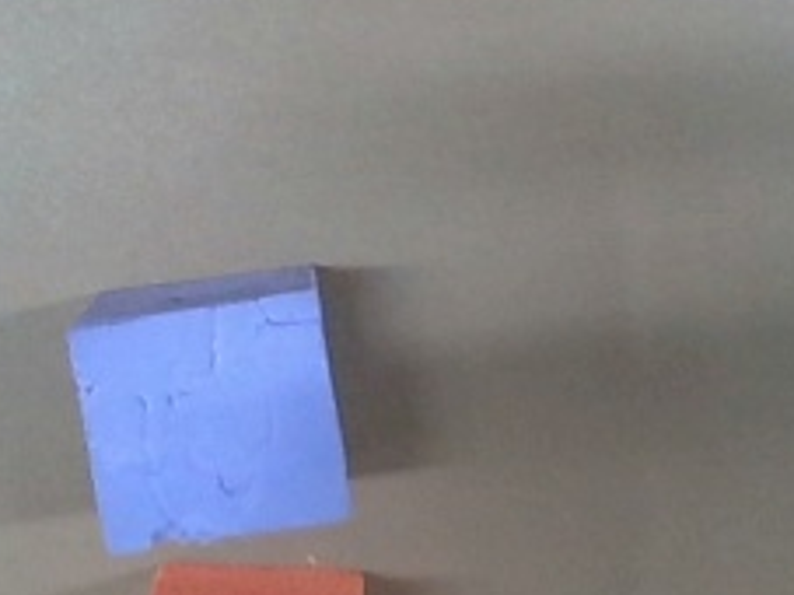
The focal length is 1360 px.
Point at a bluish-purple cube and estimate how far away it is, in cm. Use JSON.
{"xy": [208, 400], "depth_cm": 33.3}
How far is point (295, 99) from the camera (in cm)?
38.5
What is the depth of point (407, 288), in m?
0.393
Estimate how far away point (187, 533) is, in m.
0.337
